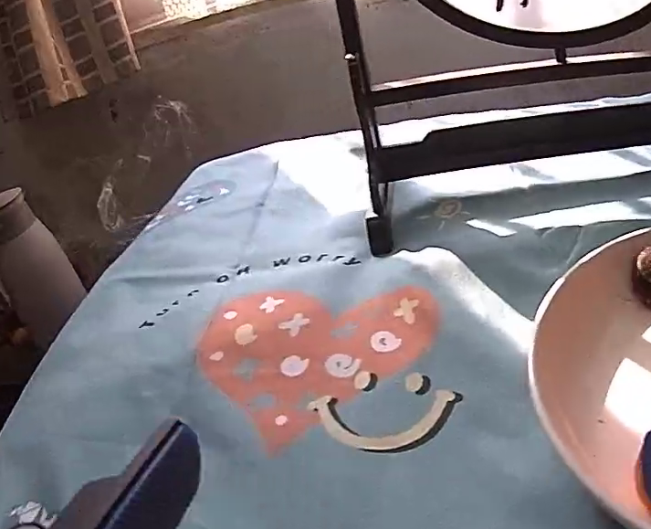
For pixel column 197, row 523 versus pixel column 335, row 62, closer to the camera is pixel column 197, row 523.
Pixel column 455, row 333 lies at a distance from pixel column 593, row 319 of about 3.3 inches.
The 3D distance between pixel column 453, row 519 and pixel column 166, row 404 comes to 7.2 inches.
Along the camera's viewing axis, pixel column 455, row 333 is 13.0 inches out.
Pixel column 197, row 523 lies at a distance from pixel column 174, row 95 of about 40.2 inches.
